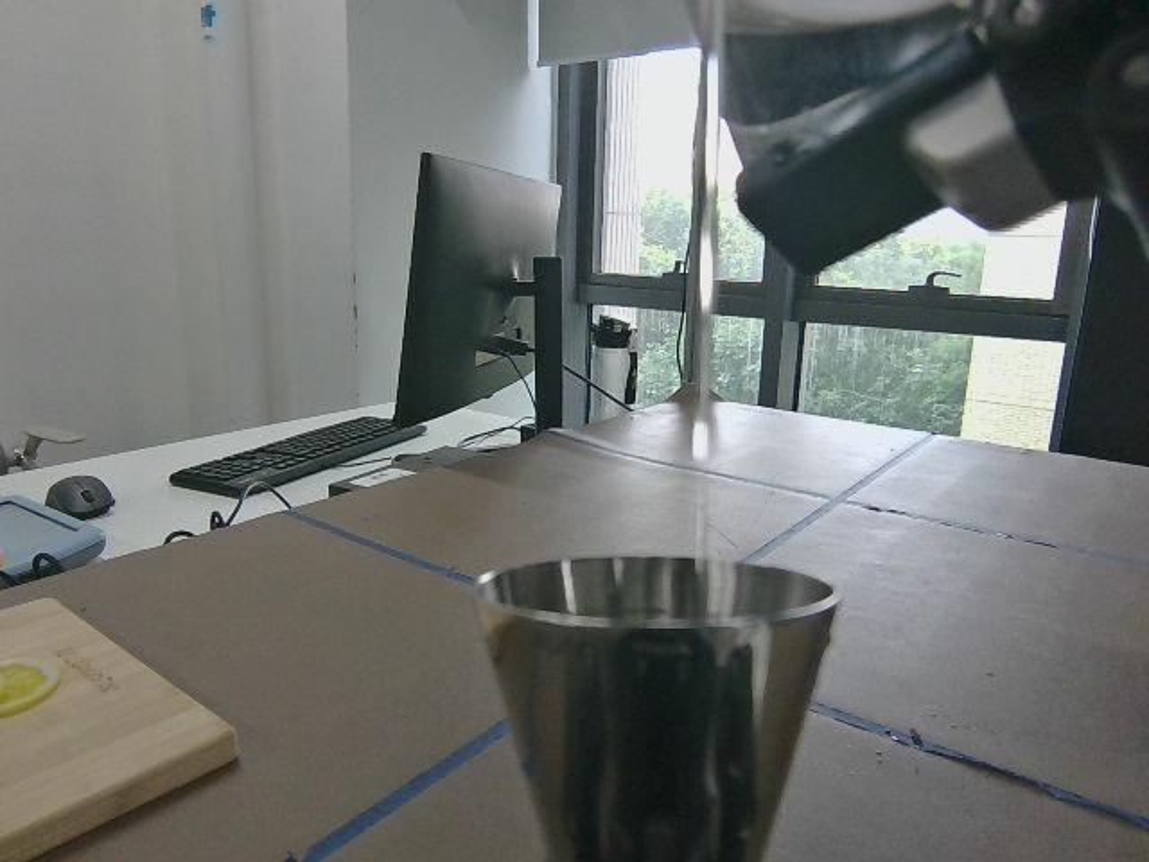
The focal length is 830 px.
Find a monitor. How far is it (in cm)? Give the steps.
Position in the image: (485, 219)
Endpoints: (472, 402), (495, 170)
Apparent size = sqrt((495 - 472)^2 + (402 - 170)^2) = 233 px
Physical size ≈ 31.2 cm
Depth = focal length * physical size / apparent size = 830 * 31.2 / 233 = 111.1 cm
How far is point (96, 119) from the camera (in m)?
2.40
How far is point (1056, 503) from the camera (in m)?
0.90
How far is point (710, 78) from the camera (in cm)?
28.3
